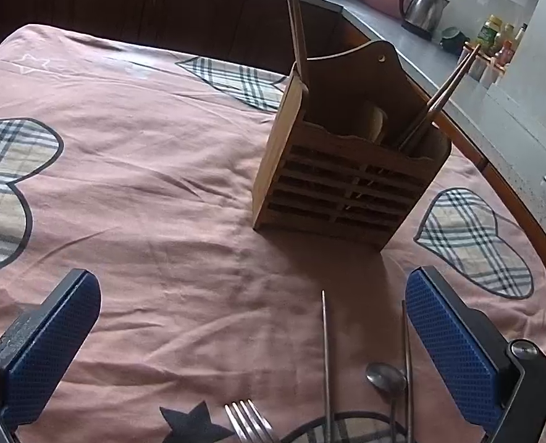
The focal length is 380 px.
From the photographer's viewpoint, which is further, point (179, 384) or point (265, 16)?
point (265, 16)

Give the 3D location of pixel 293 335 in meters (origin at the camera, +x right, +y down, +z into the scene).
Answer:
(0.016, 0.087, 0.282)

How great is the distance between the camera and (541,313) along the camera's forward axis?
383 millimetres

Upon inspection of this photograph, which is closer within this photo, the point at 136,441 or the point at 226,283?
the point at 136,441

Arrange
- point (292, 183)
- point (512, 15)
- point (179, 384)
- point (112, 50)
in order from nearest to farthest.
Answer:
point (179, 384)
point (292, 183)
point (112, 50)
point (512, 15)

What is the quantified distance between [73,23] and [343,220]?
4.268 feet

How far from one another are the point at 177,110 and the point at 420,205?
1.103ft

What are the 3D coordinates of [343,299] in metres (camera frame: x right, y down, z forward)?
(0.061, 0.069, 0.324)

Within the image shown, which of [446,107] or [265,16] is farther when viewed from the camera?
[265,16]

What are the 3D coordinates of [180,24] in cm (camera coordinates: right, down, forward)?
(-33.2, -70.1, 120.9)

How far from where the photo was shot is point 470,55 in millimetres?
319

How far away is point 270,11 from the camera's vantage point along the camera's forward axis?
1.229 metres

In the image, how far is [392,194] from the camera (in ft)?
1.103

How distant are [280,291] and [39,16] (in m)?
1.381

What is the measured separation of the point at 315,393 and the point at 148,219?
0.192 m

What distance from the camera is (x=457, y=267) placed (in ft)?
1.334

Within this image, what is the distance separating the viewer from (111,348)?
0.722 ft

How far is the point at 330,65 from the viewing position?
31.0 centimetres

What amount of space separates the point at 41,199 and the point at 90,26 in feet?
3.921

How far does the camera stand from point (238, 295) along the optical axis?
0.291 metres

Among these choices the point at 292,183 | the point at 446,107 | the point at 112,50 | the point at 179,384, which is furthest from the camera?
the point at 446,107

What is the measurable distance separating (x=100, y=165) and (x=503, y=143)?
718mm

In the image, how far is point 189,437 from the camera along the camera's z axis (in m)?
0.200
